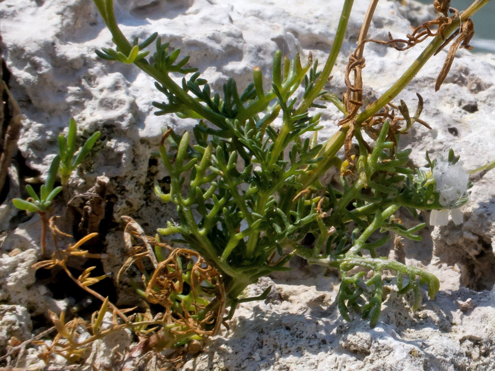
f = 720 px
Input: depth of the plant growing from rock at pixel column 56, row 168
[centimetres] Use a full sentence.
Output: The plant growing from rock at pixel column 56, row 168 is at a depth of 26.7 cm.
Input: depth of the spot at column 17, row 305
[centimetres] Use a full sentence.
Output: The spot at column 17, row 305 is at a depth of 27.6 cm.
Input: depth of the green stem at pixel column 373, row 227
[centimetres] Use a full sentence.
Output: The green stem at pixel column 373, row 227 is at a depth of 26.3 cm.
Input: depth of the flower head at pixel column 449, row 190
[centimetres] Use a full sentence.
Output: The flower head at pixel column 449, row 190 is at a depth of 26.9 cm.
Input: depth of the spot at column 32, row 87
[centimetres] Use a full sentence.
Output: The spot at column 32, row 87 is at a depth of 30.2 cm.
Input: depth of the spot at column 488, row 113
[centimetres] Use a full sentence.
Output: The spot at column 488, row 113 is at a depth of 35.4 cm.
